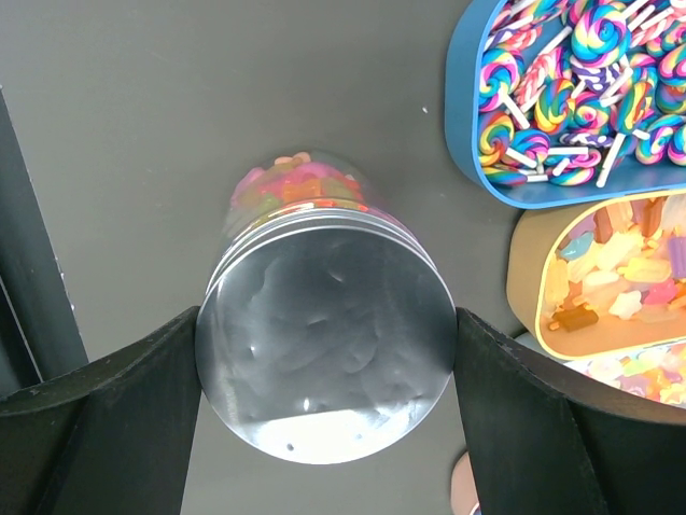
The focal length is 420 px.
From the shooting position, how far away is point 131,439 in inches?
3.40

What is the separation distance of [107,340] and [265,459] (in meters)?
0.142

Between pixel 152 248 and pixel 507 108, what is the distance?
193 mm

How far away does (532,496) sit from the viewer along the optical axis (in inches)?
3.34

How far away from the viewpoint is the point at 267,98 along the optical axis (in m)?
0.202

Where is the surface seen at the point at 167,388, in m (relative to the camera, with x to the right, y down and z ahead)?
(-0.043, 0.032, 0.103)

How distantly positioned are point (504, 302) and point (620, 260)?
75mm

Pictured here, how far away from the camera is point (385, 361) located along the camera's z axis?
129mm

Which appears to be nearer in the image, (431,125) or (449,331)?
(449,331)

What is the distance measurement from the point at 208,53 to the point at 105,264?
4.78 inches

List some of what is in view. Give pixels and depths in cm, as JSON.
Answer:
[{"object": "silver lid", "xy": [327, 348], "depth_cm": 12.5}]

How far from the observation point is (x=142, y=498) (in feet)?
0.303

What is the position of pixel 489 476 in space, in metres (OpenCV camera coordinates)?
(0.038, 0.057, 0.108)

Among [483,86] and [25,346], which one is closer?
[483,86]

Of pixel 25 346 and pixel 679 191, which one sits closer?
pixel 679 191

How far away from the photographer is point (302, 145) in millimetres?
214

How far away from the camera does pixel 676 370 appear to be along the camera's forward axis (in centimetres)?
31.4

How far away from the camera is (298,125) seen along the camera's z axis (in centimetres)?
21.0
